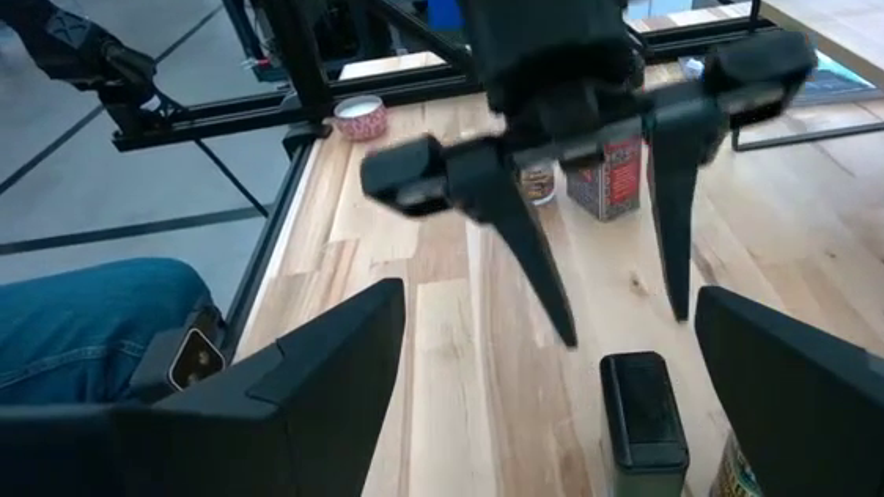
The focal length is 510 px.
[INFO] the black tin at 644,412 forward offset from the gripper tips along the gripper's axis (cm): 8.6
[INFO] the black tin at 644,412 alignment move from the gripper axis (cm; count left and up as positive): -5.1, -10.5
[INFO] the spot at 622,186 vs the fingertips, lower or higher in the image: higher
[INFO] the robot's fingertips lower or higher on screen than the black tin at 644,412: higher
